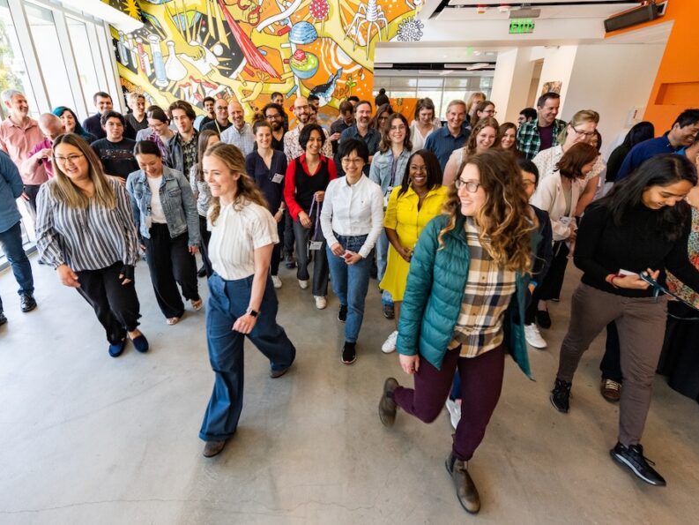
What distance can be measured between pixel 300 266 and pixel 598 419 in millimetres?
2917

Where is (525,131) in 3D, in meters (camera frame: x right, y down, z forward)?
(2.15, -1.61, 4.50)

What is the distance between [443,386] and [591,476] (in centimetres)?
114

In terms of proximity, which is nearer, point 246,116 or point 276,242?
point 276,242

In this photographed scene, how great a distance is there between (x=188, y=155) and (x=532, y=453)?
4.20 metres

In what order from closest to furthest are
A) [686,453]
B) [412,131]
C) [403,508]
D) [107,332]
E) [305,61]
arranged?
1. [403,508]
2. [686,453]
3. [107,332]
4. [412,131]
5. [305,61]

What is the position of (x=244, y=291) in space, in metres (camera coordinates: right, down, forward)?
(-0.61, 0.17, 2.08)

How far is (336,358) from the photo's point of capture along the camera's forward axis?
304 centimetres

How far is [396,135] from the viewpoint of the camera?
3559 mm

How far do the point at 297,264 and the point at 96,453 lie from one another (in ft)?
8.76

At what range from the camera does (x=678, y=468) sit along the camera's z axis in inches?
86.8

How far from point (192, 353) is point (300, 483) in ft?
5.04

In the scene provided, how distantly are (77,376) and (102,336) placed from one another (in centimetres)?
54

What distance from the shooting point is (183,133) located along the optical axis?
13.3 feet

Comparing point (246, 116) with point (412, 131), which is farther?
point (246, 116)

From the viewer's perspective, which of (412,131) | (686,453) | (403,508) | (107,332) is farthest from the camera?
(412,131)

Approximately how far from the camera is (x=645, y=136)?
4.50 meters

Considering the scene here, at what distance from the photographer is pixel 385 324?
355cm

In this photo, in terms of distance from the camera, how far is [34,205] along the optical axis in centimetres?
438

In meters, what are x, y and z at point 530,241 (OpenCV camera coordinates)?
(0.78, -0.09, 1.60)

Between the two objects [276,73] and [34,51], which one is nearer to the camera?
[34,51]

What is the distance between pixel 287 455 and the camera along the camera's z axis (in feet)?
7.15

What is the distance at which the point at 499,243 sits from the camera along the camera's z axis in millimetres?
1527
